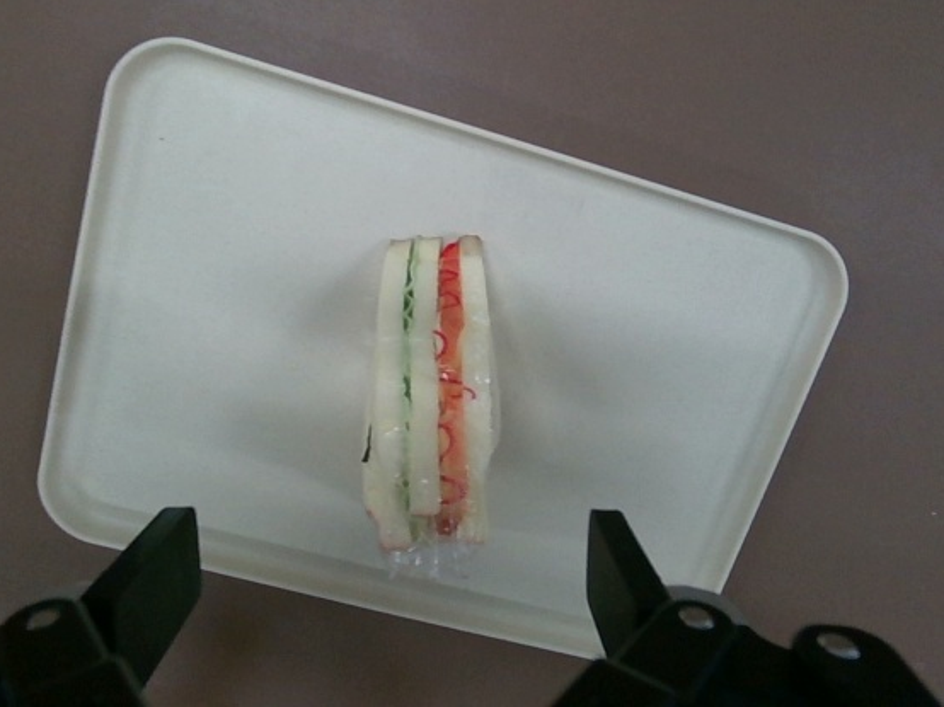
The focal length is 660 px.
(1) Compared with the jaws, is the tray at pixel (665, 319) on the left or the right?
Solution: Right, no doubt.
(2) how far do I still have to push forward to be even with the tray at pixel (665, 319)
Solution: Approx. 7.4 in.
